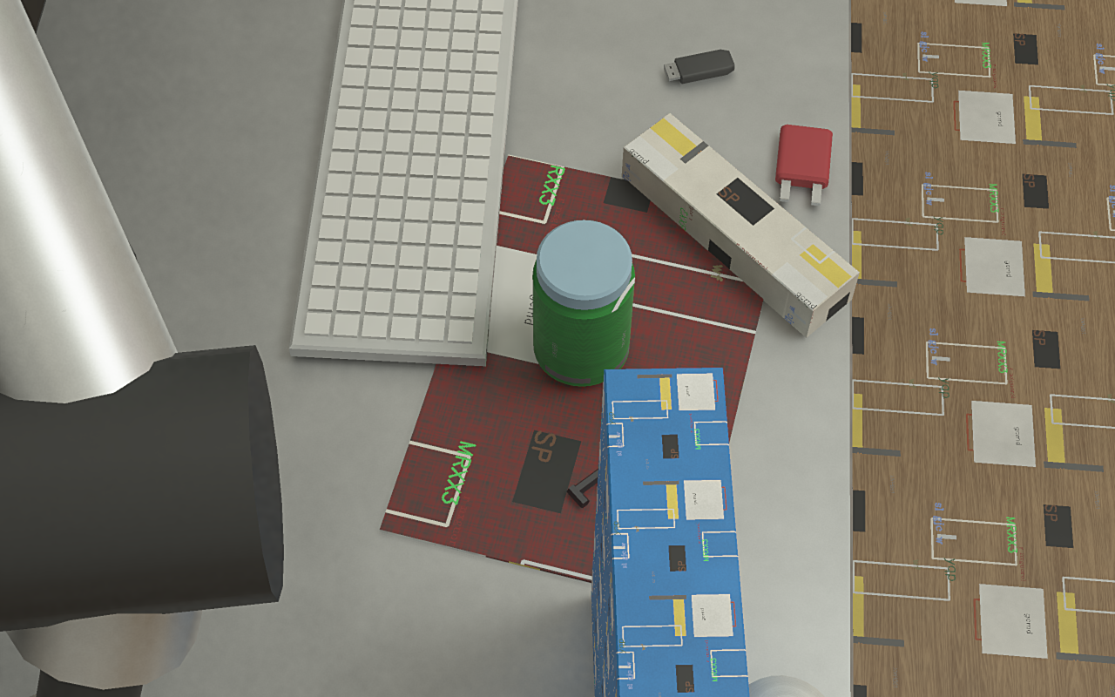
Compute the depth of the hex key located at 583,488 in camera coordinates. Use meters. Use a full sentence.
The hex key located at 583,488 appears at a camera distance of 1.12 m.
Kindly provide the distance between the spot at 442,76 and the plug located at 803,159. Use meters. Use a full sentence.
The estimated distance from the plug located at 803,159 to the spot at 442,76 is 0.27 m.
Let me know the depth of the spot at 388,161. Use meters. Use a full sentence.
The camera depth at the spot at 388,161 is 1.23 m.
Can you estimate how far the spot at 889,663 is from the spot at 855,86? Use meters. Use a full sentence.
The real-world distance between the spot at 855,86 and the spot at 889,663 is approximately 0.80 m.
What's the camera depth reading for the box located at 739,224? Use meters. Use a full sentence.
The depth of the box located at 739,224 is 1.19 m.
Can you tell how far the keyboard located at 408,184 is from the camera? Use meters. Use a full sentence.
The camera is separated from the keyboard located at 408,184 by 1.22 m.
